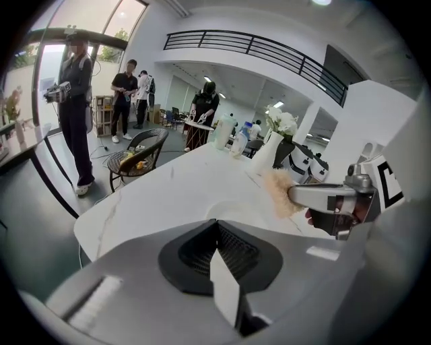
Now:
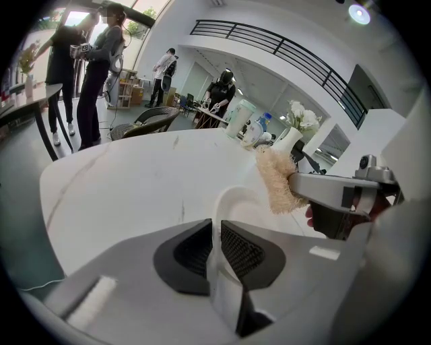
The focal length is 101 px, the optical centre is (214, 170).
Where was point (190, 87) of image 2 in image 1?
[173, 100]
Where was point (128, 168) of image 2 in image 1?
[144, 208]
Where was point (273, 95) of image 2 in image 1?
[254, 92]
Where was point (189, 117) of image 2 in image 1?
[178, 130]
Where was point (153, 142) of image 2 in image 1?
[155, 179]
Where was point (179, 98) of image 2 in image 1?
[165, 113]
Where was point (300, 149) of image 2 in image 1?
[289, 141]
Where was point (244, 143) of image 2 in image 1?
[233, 153]
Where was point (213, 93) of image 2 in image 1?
[198, 105]
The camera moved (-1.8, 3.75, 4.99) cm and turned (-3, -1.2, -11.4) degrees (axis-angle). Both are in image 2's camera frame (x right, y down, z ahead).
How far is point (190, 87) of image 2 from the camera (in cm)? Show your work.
Match in image 1: (173, 100)
Lens distortion: too large to triangulate
Estimated depth ≈ 408.6 cm
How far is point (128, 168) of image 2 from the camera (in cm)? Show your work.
Match in image 1: (144, 208)
Lens distortion: too large to triangulate
Estimated depth ≈ 11.5 cm
